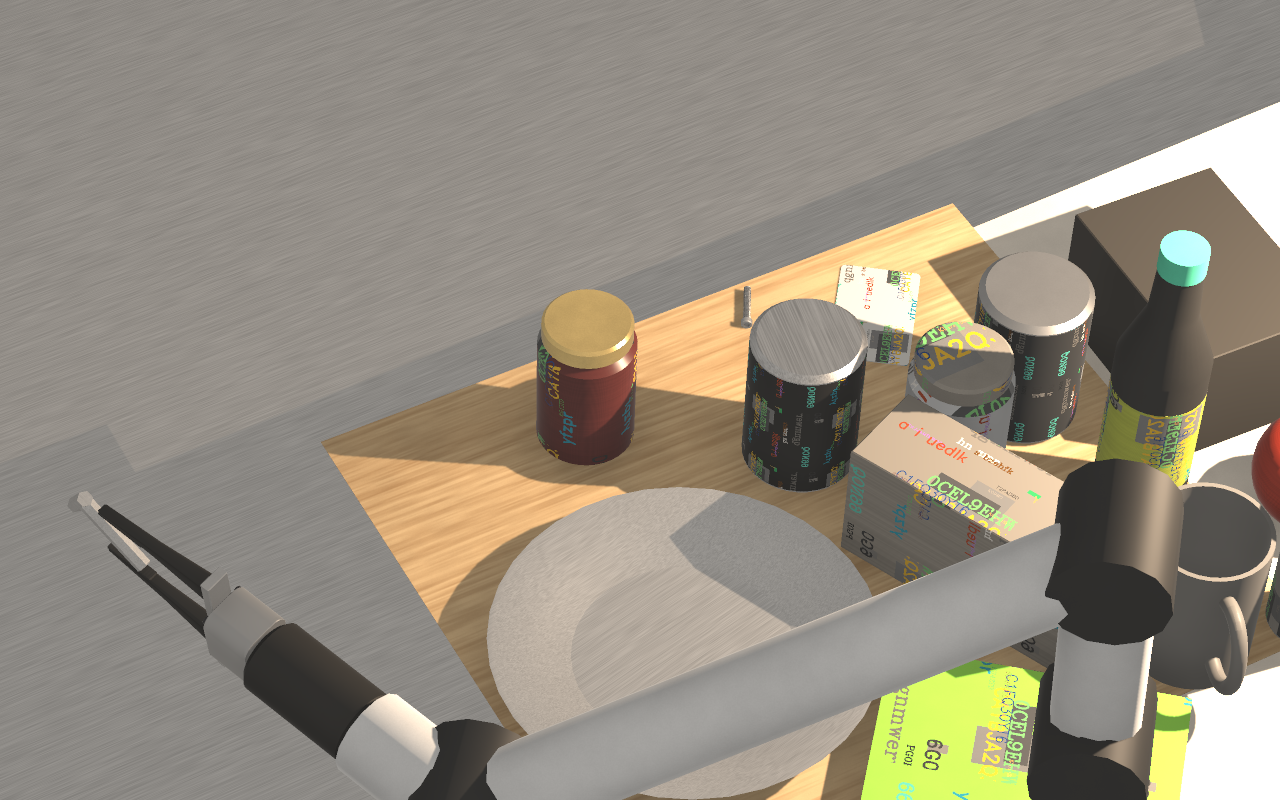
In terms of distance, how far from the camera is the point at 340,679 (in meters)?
1.87

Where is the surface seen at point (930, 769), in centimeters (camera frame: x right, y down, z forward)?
(17.2, 21.9, 211.2)

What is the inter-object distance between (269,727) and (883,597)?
1351mm

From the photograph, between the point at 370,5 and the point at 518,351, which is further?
the point at 370,5

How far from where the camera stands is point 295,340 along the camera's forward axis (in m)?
3.38

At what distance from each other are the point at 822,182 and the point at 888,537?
1.36m

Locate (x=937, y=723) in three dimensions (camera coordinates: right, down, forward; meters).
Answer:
(0.178, 0.193, 2.135)

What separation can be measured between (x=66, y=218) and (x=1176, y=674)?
5.289 feet

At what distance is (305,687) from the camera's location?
6.116 feet

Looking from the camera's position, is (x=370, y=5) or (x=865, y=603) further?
(x=370, y=5)

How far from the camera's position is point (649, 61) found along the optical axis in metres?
3.66

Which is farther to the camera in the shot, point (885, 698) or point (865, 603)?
point (885, 698)

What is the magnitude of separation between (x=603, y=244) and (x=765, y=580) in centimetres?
128.2

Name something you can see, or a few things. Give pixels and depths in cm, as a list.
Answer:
- jar (586, 377): 222.9 cm
- card (881, 309): 239.7 cm

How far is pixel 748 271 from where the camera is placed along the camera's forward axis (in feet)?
11.35

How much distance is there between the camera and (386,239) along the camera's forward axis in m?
3.47

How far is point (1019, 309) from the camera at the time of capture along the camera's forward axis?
2.25 metres

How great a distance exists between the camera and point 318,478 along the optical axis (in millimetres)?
3265
